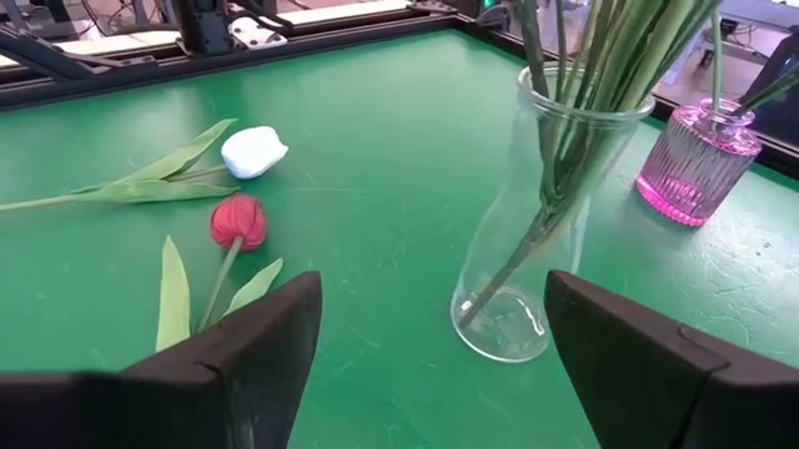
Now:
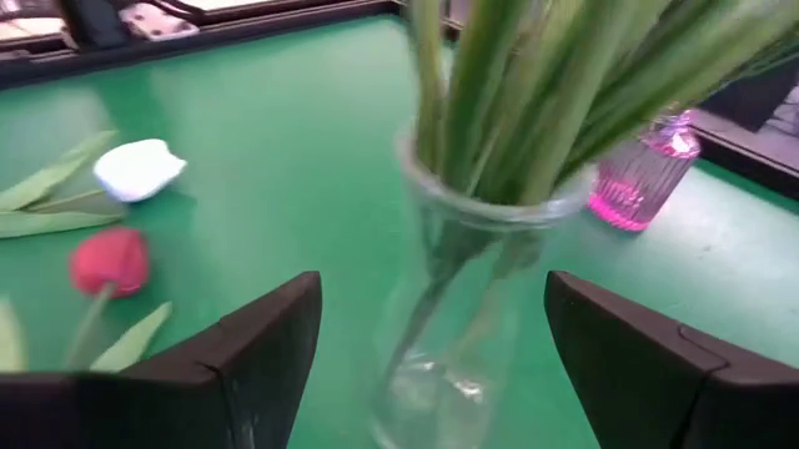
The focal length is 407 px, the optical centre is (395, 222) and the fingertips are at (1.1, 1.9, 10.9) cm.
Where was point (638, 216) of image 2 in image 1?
[696, 212]
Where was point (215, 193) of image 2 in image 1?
[315, 173]
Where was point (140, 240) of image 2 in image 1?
[262, 205]
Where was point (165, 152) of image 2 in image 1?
[275, 137]
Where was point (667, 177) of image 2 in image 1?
[724, 177]
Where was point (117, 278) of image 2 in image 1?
[246, 234]
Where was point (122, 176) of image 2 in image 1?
[242, 156]
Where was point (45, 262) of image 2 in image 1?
[186, 222]
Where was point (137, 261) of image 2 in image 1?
[259, 222]
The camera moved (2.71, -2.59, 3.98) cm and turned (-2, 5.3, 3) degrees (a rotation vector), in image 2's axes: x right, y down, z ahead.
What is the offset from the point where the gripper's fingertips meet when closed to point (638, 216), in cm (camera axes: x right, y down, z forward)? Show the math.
In image 1: (696, 212)
Lens distortion: small
With the camera's turn undone = (696, 212) rotated by (2, -5.3, -3) degrees = (641, 185)
Shift in y = 185 - 216 = -31 px
Pixels from centre = 185 - 222 = -37 px
Depth = (focal length × move down - pixels from centre × move ahead) / shift = (407 × (-2.59) - (-37) × 3.98) / (-31) = (-1054.13 - (-147.26)) / (-31) = -906.87 / (-31) = 29.3 cm
Right of the camera = (x - centre x) × depth / focal length = (638 - 395) × 29.3 / 407 = 17.5 cm
Down from the camera = (y - centre y) × depth / focal length = (216 - 222) × 29.3 / 407 = -0.4 cm
From the fingertips = (right, down, depth) - fingertips = (17.5, -0.4, 29.3) - (1.1, 1.9, 10.9) = (16.4, -2.3, 18.4) cm
Between the fingers? no
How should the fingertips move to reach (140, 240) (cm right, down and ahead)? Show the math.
In image 1: (262, 205)
Lens distortion: small
With the camera's turn undone = (262, 205) rotated by (2, -5.3, -3) degrees = (218, 198)
Shift in x = 218 - 140 = 78 px
Pixels from centre = 218 - 395 = -177 px
Depth = (focal length × move right - pixels from centre × move ahead) / shift = (407 × 2.71 - (-177) × 3.98) / 78 = (1102.97 - (-704.46)) / 78 = 1807.43 / 78 = 23.2 cm
Right of the camera = (x - centre x) × depth / focal length = (140 - 395) × 23.2 / 407 = -14.5 cm
Down from the camera = (y - centre y) × depth / focal length = (240 - 222) × 23.2 / 407 = 1.0 cm
From the fingertips = (right, down, depth) - fingertips = (-14.5, 1.0, 23.2) - (1.1, 1.9, 10.9) = (-15.6, -0.9, 12.3) cm
Between the fingers? no
